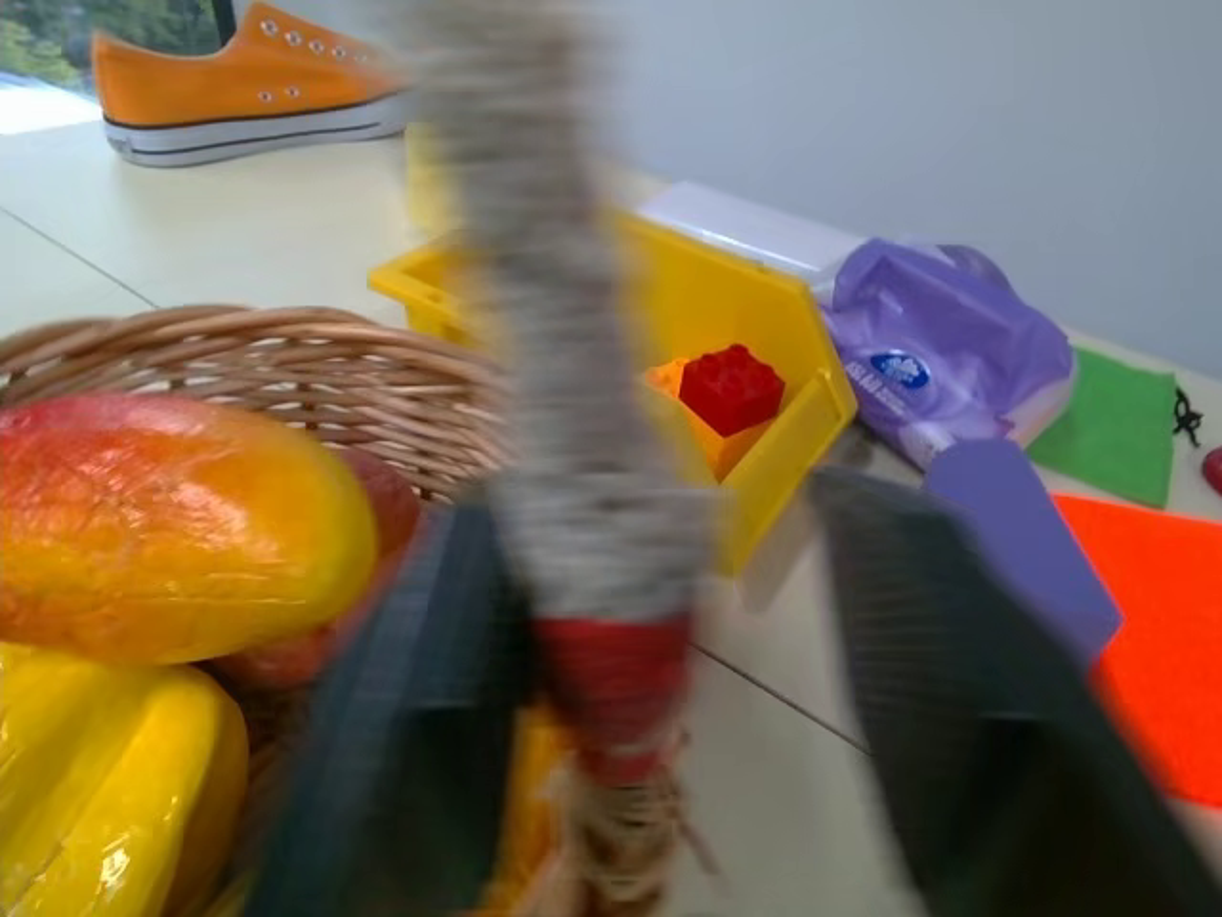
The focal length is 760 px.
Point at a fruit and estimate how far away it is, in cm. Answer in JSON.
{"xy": [176, 530], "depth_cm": 14.6}
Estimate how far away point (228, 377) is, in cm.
22.5
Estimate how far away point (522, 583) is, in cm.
7.4
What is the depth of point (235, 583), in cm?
14.4
